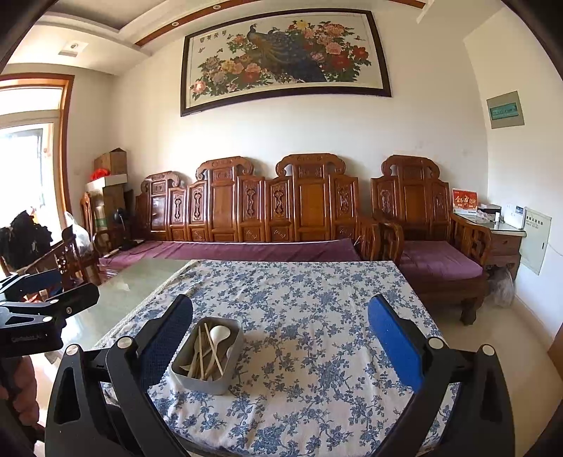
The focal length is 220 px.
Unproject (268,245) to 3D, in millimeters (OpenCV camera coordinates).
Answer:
(-86, 59, 1552)

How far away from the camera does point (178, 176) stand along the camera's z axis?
70.37 inches

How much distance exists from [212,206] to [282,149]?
0.732 metres

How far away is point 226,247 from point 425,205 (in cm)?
156.4

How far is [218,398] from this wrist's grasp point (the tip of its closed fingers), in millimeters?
385

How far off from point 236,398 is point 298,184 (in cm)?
145.7

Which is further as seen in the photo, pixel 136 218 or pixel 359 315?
pixel 136 218

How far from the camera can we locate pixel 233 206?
5.554 feet

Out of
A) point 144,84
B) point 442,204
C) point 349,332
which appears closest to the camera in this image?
point 349,332

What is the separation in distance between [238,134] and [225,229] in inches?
31.03

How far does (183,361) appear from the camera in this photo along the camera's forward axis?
40.8cm

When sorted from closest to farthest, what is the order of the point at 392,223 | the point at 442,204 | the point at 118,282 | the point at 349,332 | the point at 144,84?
the point at 349,332 → the point at 118,282 → the point at 392,223 → the point at 442,204 → the point at 144,84

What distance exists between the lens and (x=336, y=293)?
2.347ft

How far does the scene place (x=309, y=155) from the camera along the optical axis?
153.4 centimetres

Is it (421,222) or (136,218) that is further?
(136,218)

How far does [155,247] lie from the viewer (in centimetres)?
165.2

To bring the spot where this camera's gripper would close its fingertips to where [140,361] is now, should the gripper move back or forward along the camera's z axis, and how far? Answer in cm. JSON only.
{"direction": "back", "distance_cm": 7.0}

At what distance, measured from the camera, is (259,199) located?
1.651 meters

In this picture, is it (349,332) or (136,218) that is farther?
(136,218)

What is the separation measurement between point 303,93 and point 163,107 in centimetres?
135.6

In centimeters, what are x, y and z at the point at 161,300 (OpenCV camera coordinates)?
(-44.6, 23.6, 70.3)

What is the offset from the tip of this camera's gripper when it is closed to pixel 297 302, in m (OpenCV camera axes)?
(0.055, 0.175, 0.556)

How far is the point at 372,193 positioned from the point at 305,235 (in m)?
0.599

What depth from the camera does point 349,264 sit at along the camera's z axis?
3.031 feet

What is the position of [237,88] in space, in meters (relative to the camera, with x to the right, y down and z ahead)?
(-0.360, -1.243, 1.478)

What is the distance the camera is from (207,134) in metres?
1.656

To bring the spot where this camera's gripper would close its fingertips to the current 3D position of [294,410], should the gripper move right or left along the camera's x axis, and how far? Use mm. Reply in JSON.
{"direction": "right", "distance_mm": 26}
